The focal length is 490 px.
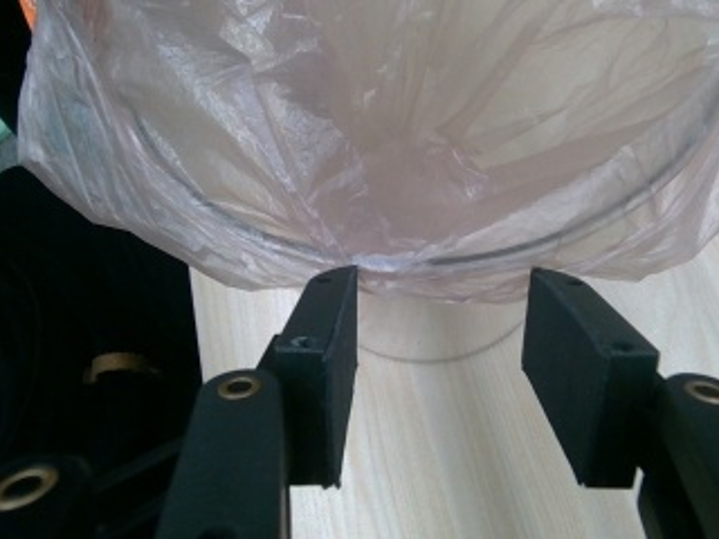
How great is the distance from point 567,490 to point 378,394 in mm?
100

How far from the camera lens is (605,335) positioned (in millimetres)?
75

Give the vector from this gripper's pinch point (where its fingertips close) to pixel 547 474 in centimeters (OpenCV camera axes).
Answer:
(7.2, 9.1, 11.4)

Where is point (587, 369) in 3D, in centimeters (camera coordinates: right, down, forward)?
(3.7, 1.6, 7.6)

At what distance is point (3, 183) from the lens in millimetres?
429

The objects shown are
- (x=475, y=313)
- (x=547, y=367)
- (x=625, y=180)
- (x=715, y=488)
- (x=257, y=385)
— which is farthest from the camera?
(x=475, y=313)

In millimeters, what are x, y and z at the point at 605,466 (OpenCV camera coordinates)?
(39, 32, 75)

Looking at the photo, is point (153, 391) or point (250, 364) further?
point (153, 391)

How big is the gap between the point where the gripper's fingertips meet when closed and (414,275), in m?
0.02

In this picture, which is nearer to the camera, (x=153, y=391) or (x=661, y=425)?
(x=661, y=425)

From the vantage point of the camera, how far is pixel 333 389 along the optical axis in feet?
0.26

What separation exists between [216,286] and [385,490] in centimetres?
14.2

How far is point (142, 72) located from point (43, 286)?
0.28 m

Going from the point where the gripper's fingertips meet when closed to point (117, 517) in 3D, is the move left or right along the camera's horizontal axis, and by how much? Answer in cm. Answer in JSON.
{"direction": "left", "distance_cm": 4.7}

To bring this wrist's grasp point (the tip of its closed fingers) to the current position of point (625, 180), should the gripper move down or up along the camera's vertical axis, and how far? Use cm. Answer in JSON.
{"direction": "up", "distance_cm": 3.1}

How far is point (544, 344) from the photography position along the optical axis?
0.311 ft

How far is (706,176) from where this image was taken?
138 millimetres

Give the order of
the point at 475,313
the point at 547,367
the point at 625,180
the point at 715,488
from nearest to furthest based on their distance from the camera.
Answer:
the point at 715,488, the point at 547,367, the point at 625,180, the point at 475,313

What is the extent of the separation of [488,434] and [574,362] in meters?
0.17

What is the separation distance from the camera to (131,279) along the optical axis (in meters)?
0.41

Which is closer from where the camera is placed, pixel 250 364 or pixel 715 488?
pixel 715 488

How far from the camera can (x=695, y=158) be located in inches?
5.42

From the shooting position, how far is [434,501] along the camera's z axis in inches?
8.96

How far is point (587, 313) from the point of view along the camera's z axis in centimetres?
8.2

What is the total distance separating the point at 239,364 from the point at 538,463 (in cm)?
15.9

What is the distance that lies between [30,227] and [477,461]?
1.240 ft

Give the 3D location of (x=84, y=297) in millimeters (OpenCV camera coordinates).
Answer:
(-205, 21, 379)
